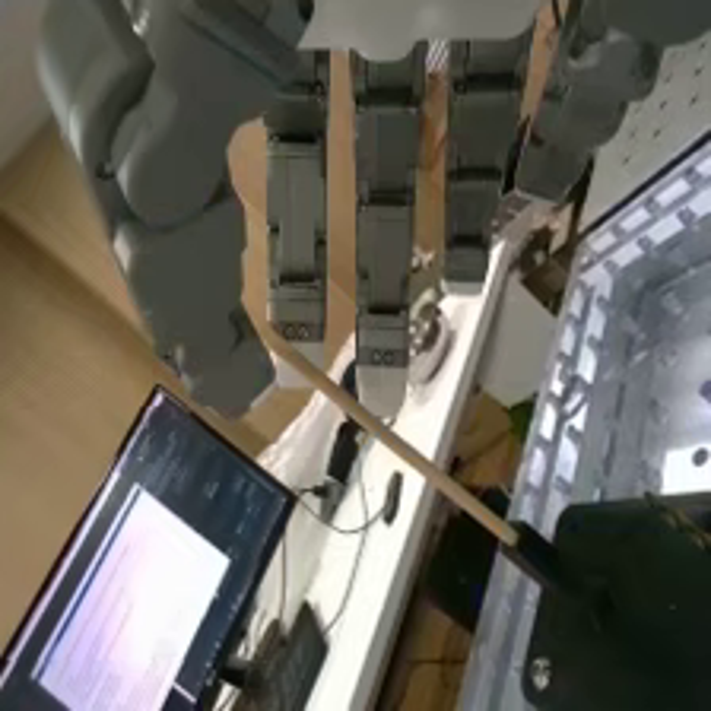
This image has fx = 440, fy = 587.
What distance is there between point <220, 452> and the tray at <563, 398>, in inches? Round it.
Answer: 28
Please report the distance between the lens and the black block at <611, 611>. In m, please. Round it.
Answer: 0.17
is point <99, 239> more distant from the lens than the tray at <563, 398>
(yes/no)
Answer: yes
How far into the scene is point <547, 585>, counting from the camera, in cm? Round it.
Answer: 17
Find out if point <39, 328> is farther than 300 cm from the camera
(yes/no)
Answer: no
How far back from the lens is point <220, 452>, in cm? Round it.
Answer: 84
